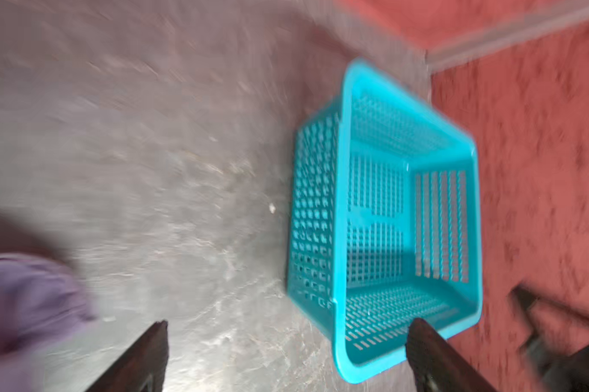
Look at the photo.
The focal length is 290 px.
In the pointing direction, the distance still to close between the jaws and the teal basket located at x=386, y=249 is 30.2 centimetres.
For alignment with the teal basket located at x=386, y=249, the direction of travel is right.
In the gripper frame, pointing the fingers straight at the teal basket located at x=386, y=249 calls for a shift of 16.0 centimetres right and 22.9 centimetres down.
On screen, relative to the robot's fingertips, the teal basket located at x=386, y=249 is higher.
